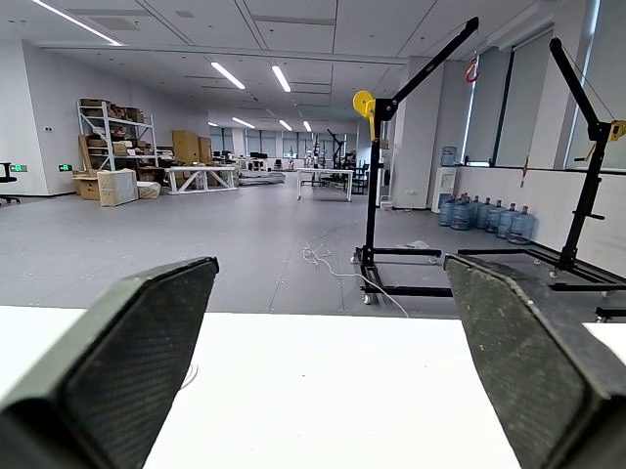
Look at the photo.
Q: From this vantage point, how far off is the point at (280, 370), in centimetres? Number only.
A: 32.5
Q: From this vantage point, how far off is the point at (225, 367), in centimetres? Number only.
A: 32.5
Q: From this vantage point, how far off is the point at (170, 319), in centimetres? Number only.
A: 7.5
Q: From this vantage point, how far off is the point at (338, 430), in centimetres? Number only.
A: 25.8
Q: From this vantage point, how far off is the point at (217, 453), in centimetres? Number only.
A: 23.3
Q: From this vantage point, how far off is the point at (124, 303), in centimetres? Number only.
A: 6.2
